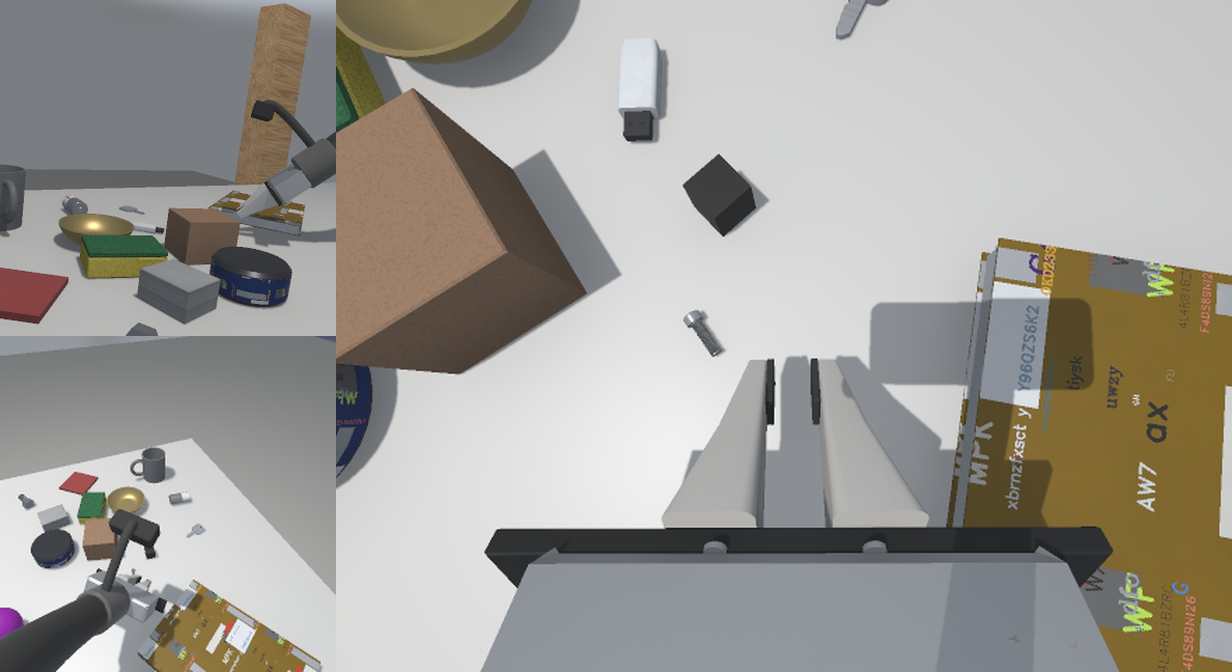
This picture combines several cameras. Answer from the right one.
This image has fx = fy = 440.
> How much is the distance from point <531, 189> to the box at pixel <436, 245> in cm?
7.2 centimetres
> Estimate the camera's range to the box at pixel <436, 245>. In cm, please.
14.1 centimetres
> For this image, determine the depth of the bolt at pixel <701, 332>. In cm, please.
18.3 centimetres
